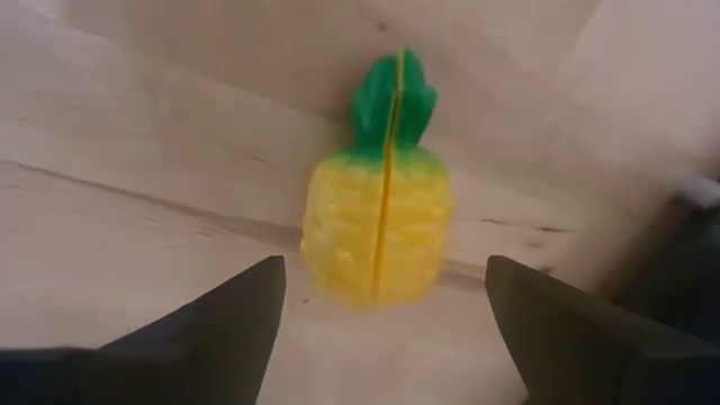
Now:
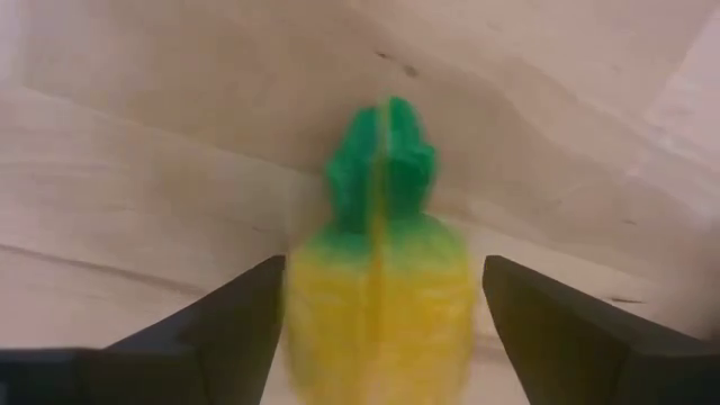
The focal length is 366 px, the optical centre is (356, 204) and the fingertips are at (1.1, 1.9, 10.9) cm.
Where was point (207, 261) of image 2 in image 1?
[218, 189]
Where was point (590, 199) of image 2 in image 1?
[521, 142]
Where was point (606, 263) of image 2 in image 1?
[536, 196]
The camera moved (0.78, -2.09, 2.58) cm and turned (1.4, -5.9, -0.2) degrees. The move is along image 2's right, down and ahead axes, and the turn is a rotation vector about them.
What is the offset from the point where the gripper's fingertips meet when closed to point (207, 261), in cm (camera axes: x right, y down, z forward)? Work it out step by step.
Same point in image 1: (218, 189)
Lens distortion: small
Without the rotation = (218, 189) rotated by (-1.4, 5.9, 0.2) degrees = (260, 198)
Parallax in y = 198 - 261 = -63 px
Pixels from centre = 198 - 204 = -6 px
Depth = (focal length * move down - pixels from centre * move ahead) / parallax = (366 * (-2.09) - (-6) * 2.58) / (-63) = (-764.94 - (-15.48)) / (-63) = -749.46 / (-63) = 11.9 cm
Right of the camera = (x - centre x) * depth / focal length = (207 - 356) * 11.9 / 366 = -4.8 cm
Down from the camera = (y - centre y) * depth / focal length = (261 - 204) * 11.9 / 366 = 1.9 cm
From the fingertips = (right, down, depth) - fingertips = (-4.8, 1.9, 11.9) - (1.1, 1.9, 10.9) = (-5.9, 0.0, 1.0) cm
Would closing now pinch that exact spot? no
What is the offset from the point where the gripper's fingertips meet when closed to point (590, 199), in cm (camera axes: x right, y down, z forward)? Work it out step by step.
Same point in image 1: (521, 142)
Lens distortion: small
Without the rotation = (521, 142) rotated by (-1.4, 5.9, 0.2) degrees = (568, 149)
Parallax in y = 149 - 199 = -50 px
Pixels from centre = 149 - 204 = -55 px
Depth = (focal length * move down - pixels from centre * move ahead) / parallax = (366 * (-2.09) - (-55) * 2.58) / (-50) = (-764.94 - (-141.9)) / (-50) = -623.04 / (-50) = 12.5 cm
Right of the camera = (x - centre x) * depth / focal length = (590 - 356) * 12.5 / 366 = 8.0 cm
Down from the camera = (y - centre y) * depth / focal length = (199 - 204) * 12.5 / 366 = -0.2 cm
From the fingertips = (right, down, depth) - fingertips = (8.0, -0.2, 12.5) - (1.1, 1.9, 10.9) = (6.9, -2.1, 1.6) cm
Would closing now pinch that exact spot? no
